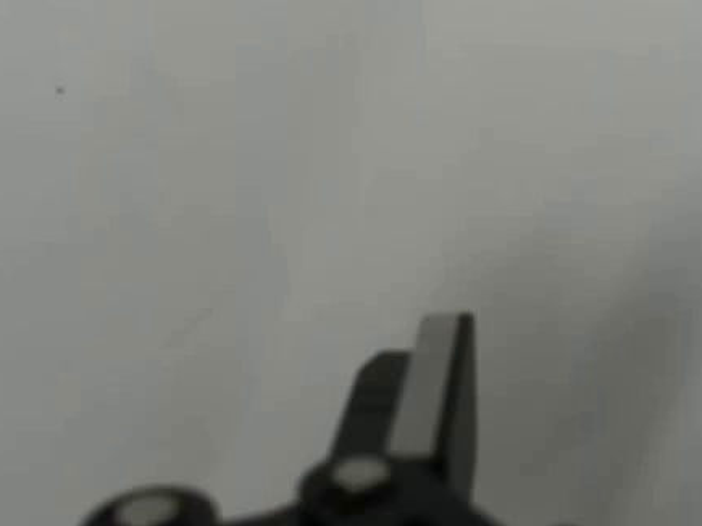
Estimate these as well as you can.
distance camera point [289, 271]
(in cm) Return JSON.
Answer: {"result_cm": 24.5}
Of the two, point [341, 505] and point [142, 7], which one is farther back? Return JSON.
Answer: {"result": "point [142, 7]"}
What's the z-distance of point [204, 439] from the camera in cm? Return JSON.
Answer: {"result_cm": 25.4}
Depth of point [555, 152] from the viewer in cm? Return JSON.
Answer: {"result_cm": 23.9}
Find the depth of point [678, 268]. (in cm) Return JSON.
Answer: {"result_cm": 24.5}
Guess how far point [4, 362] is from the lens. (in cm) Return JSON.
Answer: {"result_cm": 25.0}
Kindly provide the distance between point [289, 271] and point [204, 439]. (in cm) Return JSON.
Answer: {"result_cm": 4.0}
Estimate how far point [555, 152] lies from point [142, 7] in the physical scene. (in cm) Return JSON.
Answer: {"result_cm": 8.4}
